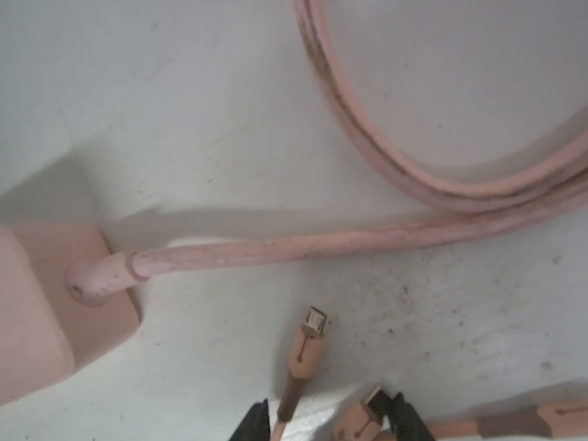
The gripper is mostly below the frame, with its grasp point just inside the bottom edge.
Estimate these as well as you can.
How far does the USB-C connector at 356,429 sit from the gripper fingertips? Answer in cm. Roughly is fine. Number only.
1
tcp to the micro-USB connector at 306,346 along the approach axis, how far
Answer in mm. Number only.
11
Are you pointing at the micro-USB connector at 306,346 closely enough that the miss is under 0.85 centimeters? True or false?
false
